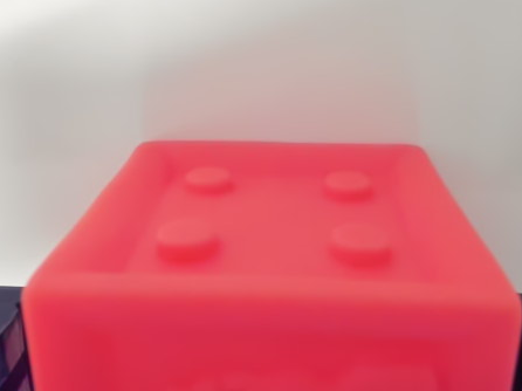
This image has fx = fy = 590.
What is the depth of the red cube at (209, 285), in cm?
6.9
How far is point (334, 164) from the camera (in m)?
0.103
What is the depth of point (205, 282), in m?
0.069
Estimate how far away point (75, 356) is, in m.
0.070
